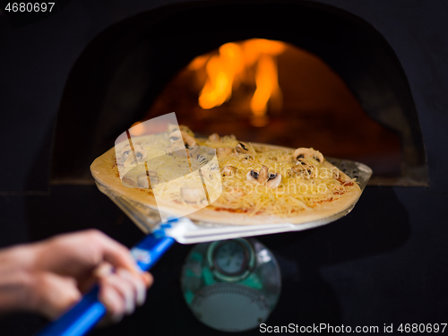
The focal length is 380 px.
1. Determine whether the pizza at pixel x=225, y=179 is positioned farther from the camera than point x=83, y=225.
no
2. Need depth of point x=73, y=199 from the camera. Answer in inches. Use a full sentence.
The z-distance from the camera to point x=73, y=199 is 21.8 in.
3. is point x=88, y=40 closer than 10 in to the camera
no
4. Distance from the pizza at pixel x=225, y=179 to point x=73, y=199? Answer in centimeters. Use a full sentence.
distance from point x=73, y=199 to the pizza at pixel x=225, y=179 is roughly 25.3 cm
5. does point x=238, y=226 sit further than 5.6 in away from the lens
yes
